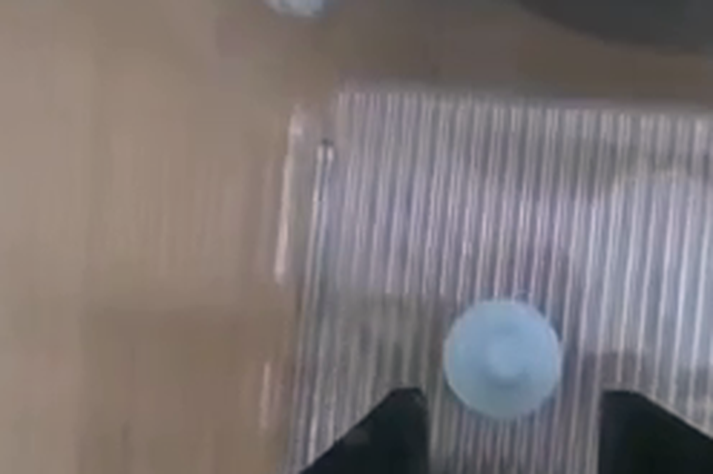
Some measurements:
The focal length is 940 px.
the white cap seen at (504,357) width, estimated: 0.02 metres.
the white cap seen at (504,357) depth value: 0.16 metres.
